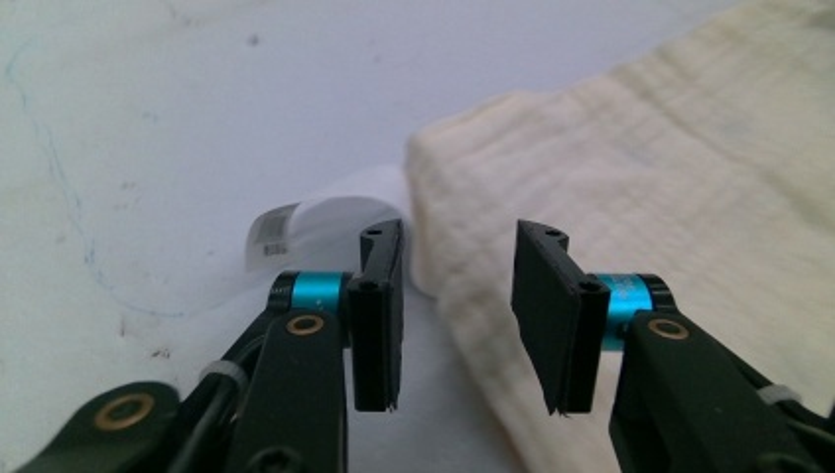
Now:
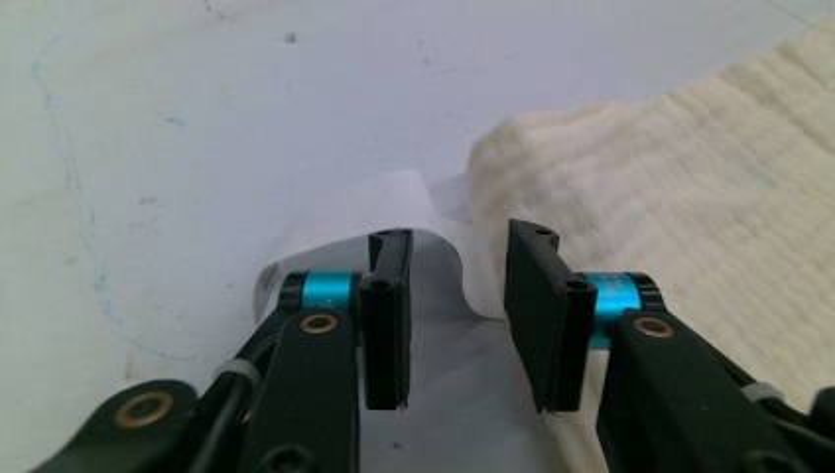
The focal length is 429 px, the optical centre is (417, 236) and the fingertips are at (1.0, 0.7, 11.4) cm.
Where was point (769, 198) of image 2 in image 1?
[646, 174]
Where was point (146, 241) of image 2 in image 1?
[131, 219]
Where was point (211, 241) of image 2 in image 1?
[191, 217]
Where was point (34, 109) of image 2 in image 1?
[12, 108]
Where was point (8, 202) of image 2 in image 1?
out of view
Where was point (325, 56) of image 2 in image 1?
[285, 56]
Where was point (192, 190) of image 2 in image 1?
[169, 175]
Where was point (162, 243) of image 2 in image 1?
[146, 220]
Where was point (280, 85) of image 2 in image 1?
[245, 82]
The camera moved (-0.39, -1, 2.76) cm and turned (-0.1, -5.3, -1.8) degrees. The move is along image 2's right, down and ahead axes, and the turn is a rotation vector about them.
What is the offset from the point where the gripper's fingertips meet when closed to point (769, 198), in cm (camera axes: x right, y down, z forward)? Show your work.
Same point in image 1: (646, 174)
Lens distortion: small
Without the rotation = (646, 174) rotated by (0.1, 5.3, 1.8) degrees = (702, 178)
Shift in x = 702 − 769 = -67 px
Pixels from centre = 702 − 417 = 285 px
Depth = (focal length × move right − pixels from centre × move ahead) / shift = (429 × (-0.39) − 285 × 2.76) / (-67) = (-167.31 − 786.6) / (-67) = -953.91 / (-67) = 14.2 cm
Right of the camera ≈ 11.8 cm
Down from the camera ≈ -1.3 cm
From the fingertips = (right, down, depth) − fingertips = (11.8, -1.3, 14.2) − (1.0, 0.7, 11.4) = (10.8, -2.0, 2.8) cm
If I closed now, would that point be between the fingertips? no
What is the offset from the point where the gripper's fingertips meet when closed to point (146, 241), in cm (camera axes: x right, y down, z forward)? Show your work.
Same point in image 1: (131, 219)
Lens distortion: small
Without the rotation = (131, 219) rotated by (0.1, 5.3, 1.8) degrees = (186, 211)
Shift in x = 186 − 146 = 40 px
Pixels from centre = 186 − 417 = -231 px
Depth = (focal length × move right − pixels from centre × move ahead) / shift = (429 × (-0.39) − (-231) × 2.76) / 40 = (-167.31 − (-637.56)) / 40 = 470.25 / 40 = 11.8 cm
Right of the camera = (x − centre x) × depth / focal length = (146 − 417) × 11.8 / 429 = -7.5 cm
Down from the camera = (y − centre y) × depth / focal length = (241 − 236) × 11.8 / 429 = 0.1 cm
From the fingertips = (right, down, depth) − fingertips = (-7.5, 0.1, 11.8) − (1.0, 0.7, 11.4) = (-8.5, -0.6, 0.4) cm
If I closed now, would that point be between the fingertips? no
